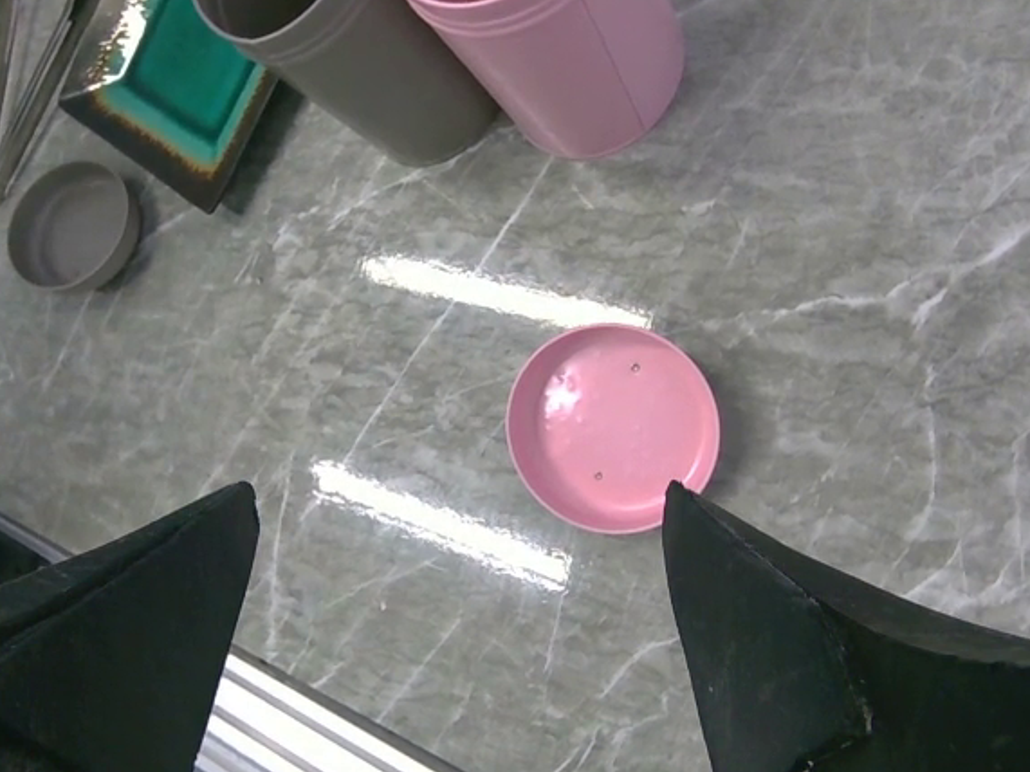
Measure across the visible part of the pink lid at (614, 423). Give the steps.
Actual span ≈ 10.9 cm
Opposite edges: (534, 493), (689, 360)
Span in pixels = sqrt((689 - 534)^2 + (493 - 360)^2) = 204 px
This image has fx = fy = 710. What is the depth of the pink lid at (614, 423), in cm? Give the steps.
Depth = focal length * actual span / span in pixels = 710 * 10.9 / 204 = 37.9 cm
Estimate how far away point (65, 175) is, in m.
0.573
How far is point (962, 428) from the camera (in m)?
0.332
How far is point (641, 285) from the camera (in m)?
0.398
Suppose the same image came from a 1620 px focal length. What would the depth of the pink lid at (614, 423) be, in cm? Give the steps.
Depth = focal length * actual span / span in pixels = 1620 * 10.9 / 204 = 86.6 cm
